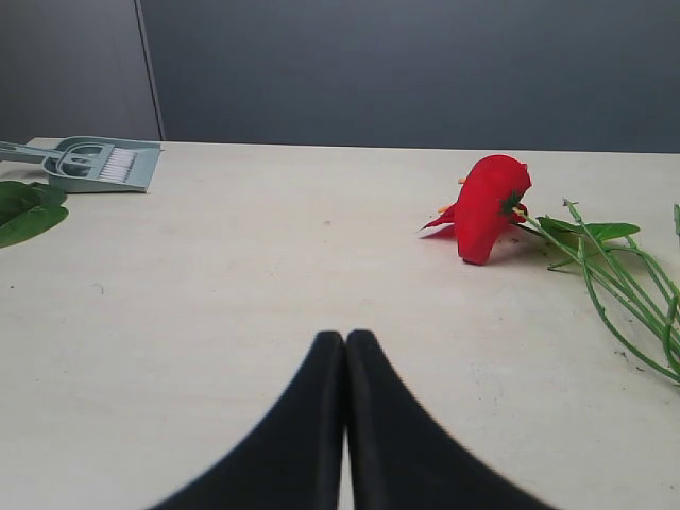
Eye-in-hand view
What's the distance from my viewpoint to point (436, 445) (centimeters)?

~7 centimeters

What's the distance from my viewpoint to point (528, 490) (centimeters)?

~29 centimeters

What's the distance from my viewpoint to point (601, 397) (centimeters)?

~34 centimeters

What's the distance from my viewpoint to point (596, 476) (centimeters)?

~29 centimeters

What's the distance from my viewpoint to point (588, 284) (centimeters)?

~42 centimeters

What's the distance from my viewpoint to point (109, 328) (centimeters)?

~39 centimeters

